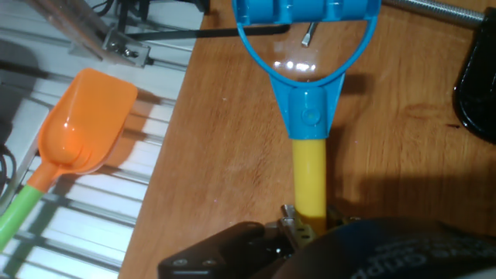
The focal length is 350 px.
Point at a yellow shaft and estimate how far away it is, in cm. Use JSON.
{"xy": [308, 149], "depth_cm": 15.9}
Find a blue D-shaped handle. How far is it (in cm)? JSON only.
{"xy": [307, 99], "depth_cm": 15.5}
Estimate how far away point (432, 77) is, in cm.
36.8
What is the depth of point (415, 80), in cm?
36.9
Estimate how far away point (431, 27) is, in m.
0.382
